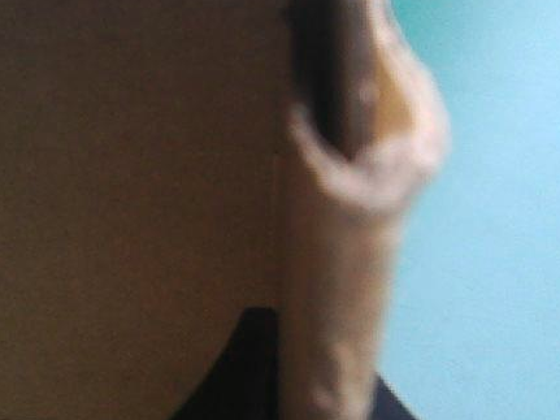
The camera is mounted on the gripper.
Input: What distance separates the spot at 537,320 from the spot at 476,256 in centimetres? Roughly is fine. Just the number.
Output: 3
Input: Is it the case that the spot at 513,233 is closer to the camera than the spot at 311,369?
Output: no
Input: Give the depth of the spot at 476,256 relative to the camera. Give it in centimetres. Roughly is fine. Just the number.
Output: 27
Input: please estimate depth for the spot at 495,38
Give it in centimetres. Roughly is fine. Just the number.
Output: 35
